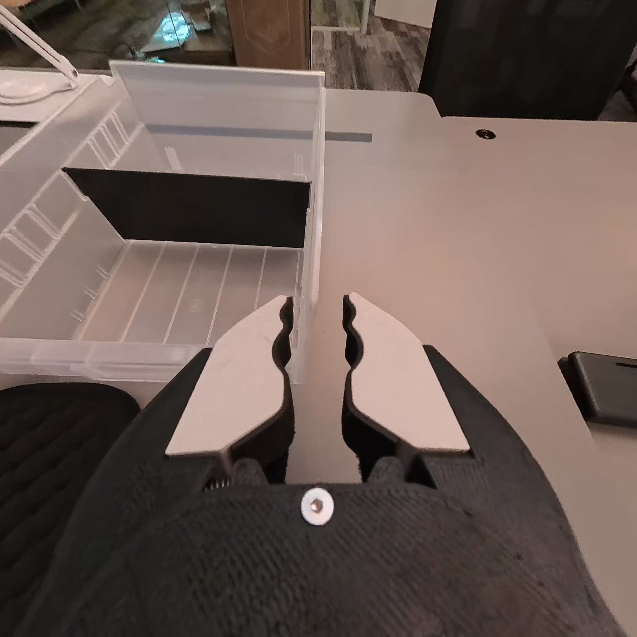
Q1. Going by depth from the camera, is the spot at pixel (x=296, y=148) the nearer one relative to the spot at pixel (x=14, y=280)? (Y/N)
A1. N

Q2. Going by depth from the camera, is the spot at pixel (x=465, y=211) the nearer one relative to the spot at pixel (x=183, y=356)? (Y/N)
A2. N

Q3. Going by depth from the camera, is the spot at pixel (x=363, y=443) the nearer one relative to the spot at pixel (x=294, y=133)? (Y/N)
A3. Y

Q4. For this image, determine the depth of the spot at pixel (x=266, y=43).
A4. Roughly 2.061m

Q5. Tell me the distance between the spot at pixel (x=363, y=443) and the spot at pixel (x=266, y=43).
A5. Roughly 2.929m

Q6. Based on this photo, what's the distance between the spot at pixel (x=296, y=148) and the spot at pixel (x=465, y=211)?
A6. Roughly 0.218m

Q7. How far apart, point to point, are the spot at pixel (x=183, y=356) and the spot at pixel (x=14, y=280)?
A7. Roughly 0.135m

